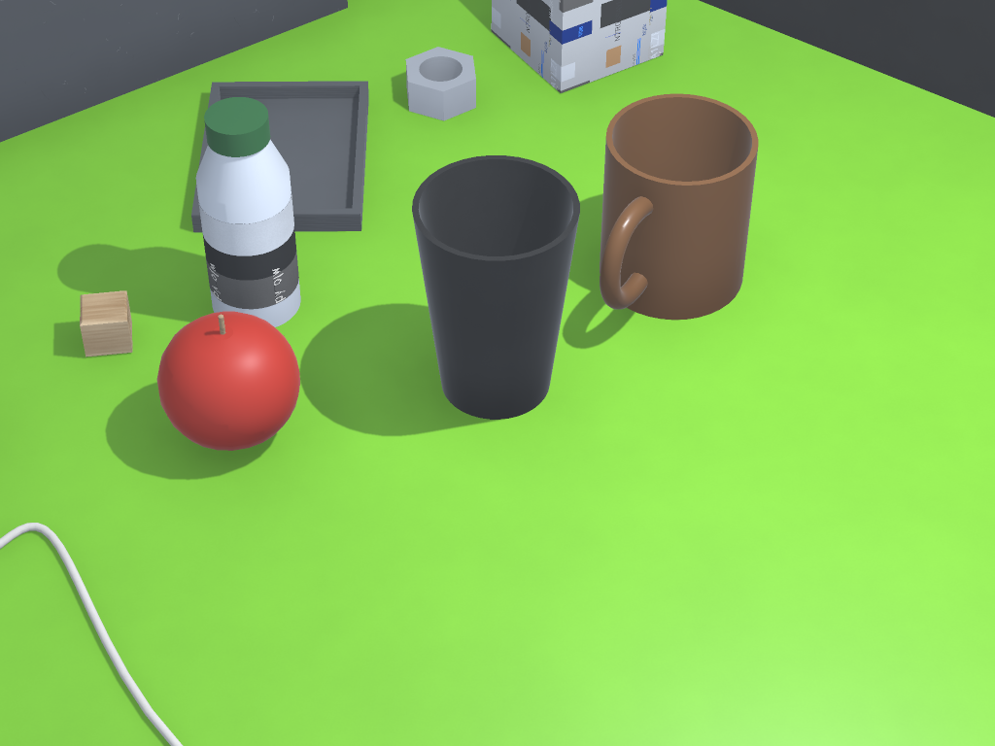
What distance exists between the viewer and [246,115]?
926mm

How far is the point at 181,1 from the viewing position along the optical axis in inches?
44.21

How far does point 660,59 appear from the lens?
3.815ft

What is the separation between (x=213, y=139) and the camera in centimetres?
92.2

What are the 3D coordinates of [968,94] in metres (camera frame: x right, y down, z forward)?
(0.301, -0.178, 1.262)

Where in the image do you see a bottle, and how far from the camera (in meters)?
(247,215), 0.939 meters

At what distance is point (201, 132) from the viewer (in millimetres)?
1110

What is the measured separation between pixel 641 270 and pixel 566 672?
23.4 cm

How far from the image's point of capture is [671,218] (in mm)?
952

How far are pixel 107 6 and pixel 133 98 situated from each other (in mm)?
61

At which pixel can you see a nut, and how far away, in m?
[441,84], 1.110 m

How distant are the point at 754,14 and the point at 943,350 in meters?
0.424

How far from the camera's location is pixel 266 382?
895 mm

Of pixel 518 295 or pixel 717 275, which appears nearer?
pixel 518 295

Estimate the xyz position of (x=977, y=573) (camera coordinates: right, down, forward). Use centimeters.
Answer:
(21.3, 8.9, 87.6)

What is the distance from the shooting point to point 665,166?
1019 millimetres

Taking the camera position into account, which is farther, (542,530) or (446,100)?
(446,100)

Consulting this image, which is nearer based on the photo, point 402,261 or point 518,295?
point 518,295

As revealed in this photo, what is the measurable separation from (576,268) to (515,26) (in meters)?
0.198
